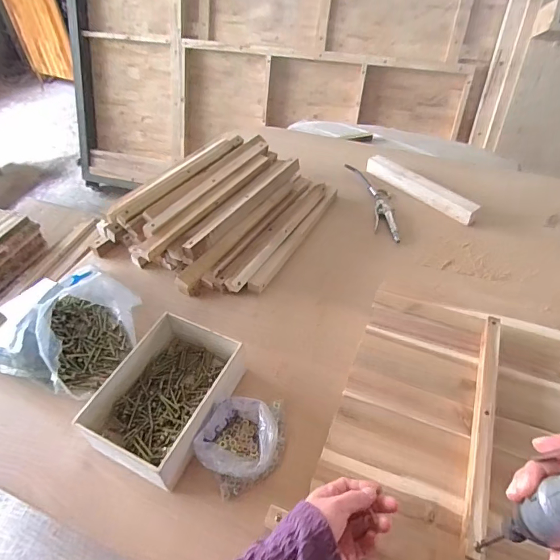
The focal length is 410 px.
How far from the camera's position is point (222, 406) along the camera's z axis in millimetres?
544

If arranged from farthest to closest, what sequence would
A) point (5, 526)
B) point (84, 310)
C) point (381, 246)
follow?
1. point (381, 246)
2. point (84, 310)
3. point (5, 526)

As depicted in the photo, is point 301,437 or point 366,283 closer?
point 301,437

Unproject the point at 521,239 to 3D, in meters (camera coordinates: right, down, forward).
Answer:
(0.486, -0.082, 0.822)

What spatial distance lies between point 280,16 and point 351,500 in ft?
6.30

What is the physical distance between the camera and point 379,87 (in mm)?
1794

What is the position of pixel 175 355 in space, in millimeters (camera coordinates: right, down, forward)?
(-159, 116, 623)

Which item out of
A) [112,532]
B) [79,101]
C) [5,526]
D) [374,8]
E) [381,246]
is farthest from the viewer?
[79,101]

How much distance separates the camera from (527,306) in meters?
0.70

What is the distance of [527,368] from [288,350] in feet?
1.14

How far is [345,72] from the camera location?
5.693 ft

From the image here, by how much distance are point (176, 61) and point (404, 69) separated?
1.05 metres

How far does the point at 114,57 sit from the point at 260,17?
799 millimetres

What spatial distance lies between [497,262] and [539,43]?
3.758 feet

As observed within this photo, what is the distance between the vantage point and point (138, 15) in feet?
6.43

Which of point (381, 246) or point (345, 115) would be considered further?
point (345, 115)

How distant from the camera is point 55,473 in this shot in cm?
52.0

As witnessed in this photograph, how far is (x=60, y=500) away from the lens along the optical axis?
503 millimetres

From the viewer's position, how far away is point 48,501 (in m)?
0.50

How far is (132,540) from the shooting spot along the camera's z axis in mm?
492

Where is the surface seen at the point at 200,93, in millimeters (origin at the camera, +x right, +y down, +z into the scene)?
(-393, -915, 2012)

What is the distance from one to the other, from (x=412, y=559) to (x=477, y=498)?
0.320 ft
